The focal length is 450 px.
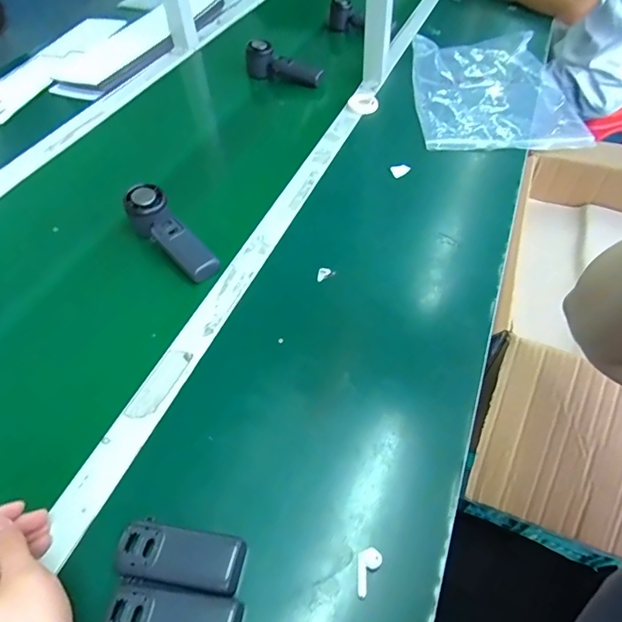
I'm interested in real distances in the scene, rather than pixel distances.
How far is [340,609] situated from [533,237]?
736 millimetres

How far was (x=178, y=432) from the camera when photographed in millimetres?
461

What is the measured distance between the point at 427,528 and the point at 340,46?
110.4cm

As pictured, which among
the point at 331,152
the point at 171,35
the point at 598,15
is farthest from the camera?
the point at 598,15

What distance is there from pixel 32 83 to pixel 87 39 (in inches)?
8.77

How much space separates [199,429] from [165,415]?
0.138 feet

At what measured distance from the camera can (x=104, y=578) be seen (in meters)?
0.388

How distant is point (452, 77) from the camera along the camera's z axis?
883mm

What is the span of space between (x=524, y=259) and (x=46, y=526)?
2.787 ft

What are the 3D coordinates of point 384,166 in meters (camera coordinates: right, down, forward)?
(0.119, -0.231, 0.721)

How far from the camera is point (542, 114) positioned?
2.639 ft

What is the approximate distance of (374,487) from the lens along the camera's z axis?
42.5cm

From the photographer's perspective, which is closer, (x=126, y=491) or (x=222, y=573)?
(x=222, y=573)

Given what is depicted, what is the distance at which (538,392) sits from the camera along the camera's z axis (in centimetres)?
50.7

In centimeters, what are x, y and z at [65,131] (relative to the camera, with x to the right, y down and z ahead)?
(-42.0, -30.8, 79.9)

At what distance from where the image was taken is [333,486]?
42.3cm

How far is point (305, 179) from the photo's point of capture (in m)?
0.722

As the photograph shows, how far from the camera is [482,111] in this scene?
0.809 meters

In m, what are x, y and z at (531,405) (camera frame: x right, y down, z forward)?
(0.254, 0.109, 0.510)

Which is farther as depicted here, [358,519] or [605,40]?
[605,40]

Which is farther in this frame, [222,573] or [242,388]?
[242,388]

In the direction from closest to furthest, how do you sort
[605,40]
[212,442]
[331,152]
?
[212,442] → [331,152] → [605,40]

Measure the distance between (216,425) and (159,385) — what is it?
81mm
